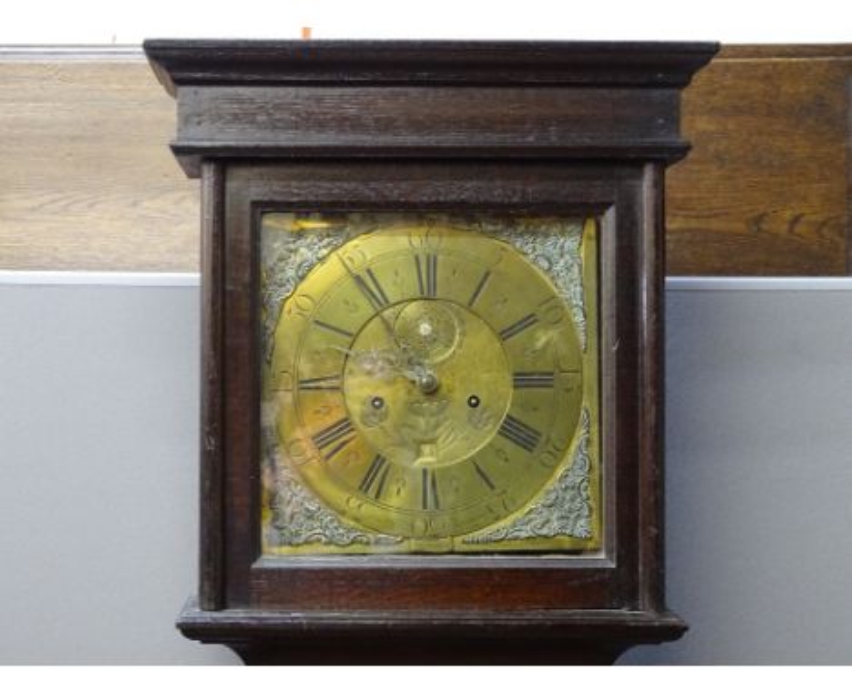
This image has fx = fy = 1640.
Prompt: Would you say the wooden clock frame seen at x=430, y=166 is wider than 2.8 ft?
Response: no

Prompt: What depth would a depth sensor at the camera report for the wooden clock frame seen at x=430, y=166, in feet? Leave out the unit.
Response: 4.6

